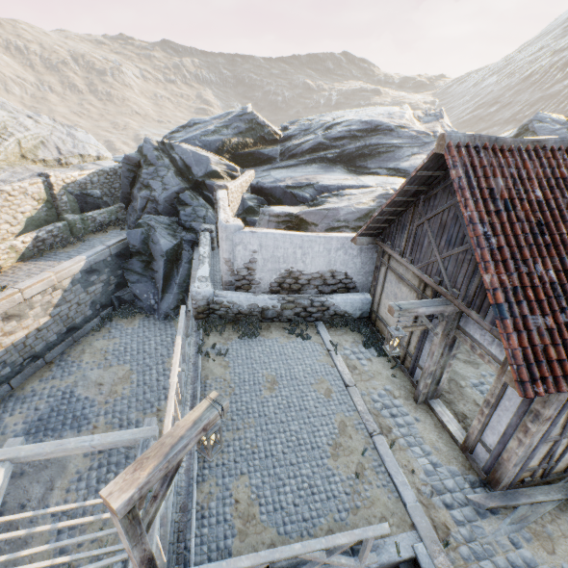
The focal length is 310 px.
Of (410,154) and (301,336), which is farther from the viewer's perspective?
(410,154)

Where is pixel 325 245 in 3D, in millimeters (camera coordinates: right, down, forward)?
(1344, -1249, 9802)

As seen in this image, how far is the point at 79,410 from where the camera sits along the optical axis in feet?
36.2

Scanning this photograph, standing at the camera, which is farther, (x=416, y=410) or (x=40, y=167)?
(x=40, y=167)

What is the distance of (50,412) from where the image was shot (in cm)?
1092

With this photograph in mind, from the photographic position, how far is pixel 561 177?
220 inches

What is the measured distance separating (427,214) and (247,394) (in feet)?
19.9

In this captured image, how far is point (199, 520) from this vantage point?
5.35 meters

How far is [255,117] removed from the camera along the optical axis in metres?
23.0

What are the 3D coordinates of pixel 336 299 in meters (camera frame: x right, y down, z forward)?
(1.75, 0.52, 10.23)

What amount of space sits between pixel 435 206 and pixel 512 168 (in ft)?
4.90

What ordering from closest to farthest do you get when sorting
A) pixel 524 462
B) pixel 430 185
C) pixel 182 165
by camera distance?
pixel 524 462, pixel 430 185, pixel 182 165

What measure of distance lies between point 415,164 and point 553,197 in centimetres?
1498

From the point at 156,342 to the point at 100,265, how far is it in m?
4.79

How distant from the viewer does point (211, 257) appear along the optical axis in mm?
15071

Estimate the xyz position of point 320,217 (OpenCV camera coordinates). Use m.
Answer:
(1.55, -2.86, 13.11)

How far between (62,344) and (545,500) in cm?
1666

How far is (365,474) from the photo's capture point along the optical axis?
613 cm

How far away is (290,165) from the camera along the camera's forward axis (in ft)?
69.8

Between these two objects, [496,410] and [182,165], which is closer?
[496,410]

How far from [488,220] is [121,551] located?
8.15m

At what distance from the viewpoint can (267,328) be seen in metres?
10.2

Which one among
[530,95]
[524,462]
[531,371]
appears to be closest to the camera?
[531,371]
